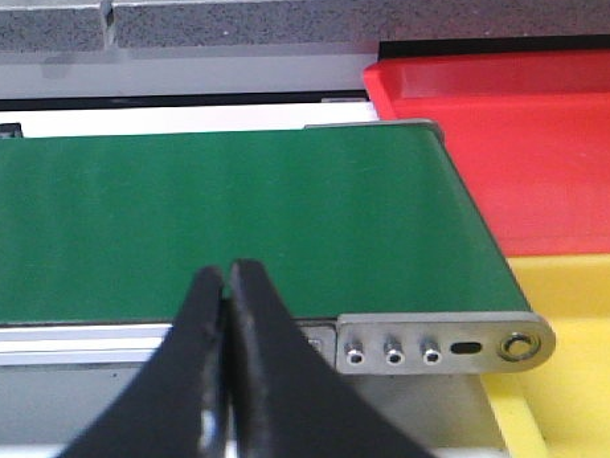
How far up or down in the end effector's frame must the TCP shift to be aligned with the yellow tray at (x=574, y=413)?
14 centimetres down
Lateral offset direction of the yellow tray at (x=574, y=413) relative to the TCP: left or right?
Right
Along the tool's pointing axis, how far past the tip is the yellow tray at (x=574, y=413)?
~13 centimetres
